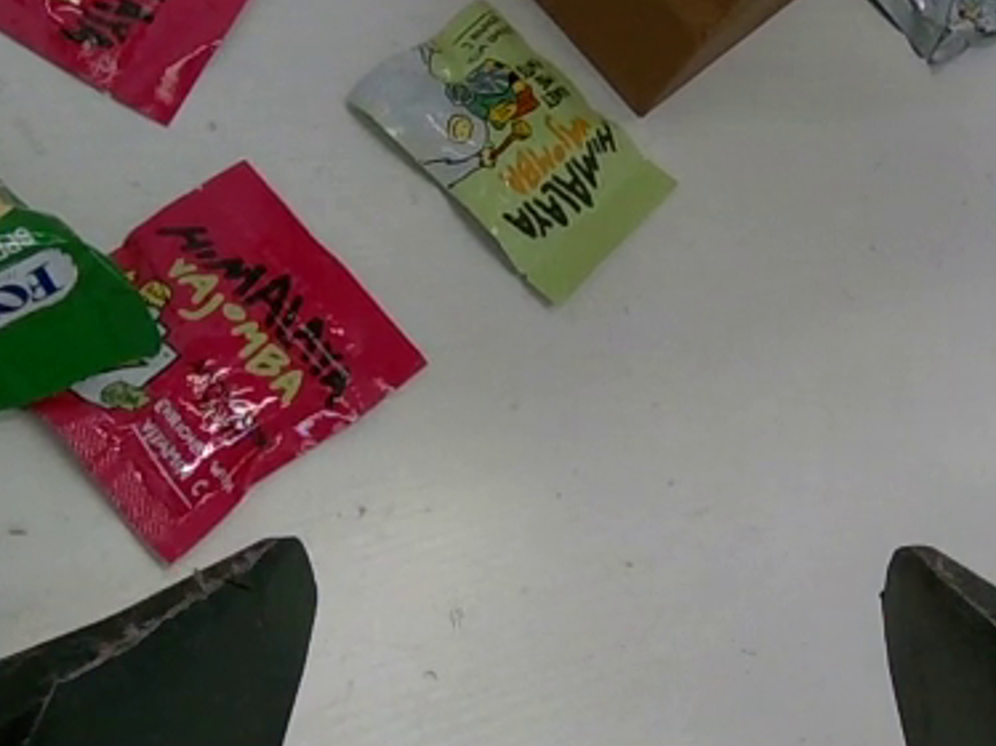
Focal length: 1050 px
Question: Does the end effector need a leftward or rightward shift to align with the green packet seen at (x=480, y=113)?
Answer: left

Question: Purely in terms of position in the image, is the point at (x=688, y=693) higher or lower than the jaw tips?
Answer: Lower.

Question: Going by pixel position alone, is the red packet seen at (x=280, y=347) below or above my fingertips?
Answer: Above.

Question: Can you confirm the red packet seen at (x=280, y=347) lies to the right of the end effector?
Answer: No.

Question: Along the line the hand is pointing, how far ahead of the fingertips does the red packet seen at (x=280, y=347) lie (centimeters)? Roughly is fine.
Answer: 15

